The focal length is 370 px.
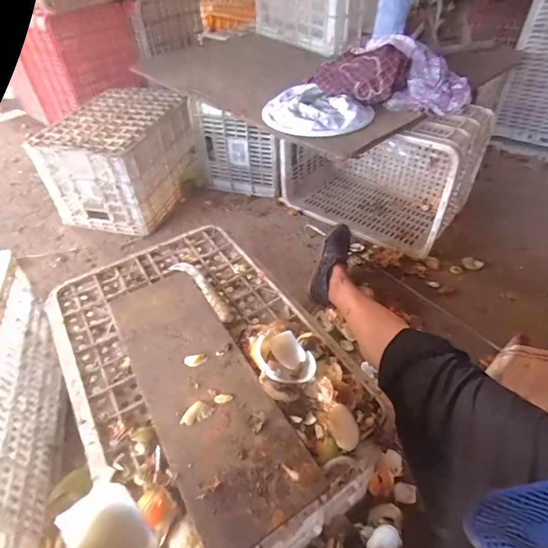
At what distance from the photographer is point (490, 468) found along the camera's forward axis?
40.6 centimetres

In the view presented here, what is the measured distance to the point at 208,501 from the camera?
38.1 centimetres

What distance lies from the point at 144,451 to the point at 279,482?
16.3 cm

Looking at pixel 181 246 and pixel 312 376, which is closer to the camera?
pixel 312 376

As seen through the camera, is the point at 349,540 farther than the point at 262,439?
Yes

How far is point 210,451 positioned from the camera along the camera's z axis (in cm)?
41.6

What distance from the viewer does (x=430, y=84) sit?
36.03 inches

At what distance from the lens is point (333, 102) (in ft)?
2.98

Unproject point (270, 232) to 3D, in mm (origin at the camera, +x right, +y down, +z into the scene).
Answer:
(-12, -130, 1164)

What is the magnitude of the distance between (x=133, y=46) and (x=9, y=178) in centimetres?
67.6

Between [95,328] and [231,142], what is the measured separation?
0.78 m

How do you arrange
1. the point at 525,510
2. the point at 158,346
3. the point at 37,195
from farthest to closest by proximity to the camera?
the point at 37,195
the point at 158,346
the point at 525,510

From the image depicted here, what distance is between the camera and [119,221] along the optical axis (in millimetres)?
1127

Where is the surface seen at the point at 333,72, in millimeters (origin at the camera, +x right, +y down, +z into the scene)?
(150, -507, 933)

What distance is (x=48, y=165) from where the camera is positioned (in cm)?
103.2

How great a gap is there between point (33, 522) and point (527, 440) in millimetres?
713

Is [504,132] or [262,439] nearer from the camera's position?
[262,439]

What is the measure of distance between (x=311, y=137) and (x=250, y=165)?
403mm

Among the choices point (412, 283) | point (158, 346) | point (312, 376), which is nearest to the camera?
point (312, 376)

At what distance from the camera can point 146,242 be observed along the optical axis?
1144 mm

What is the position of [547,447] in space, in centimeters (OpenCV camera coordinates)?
(29.4, 18.6, 39.8)

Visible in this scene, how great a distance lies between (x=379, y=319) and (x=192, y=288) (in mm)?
360

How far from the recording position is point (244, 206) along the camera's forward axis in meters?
1.25
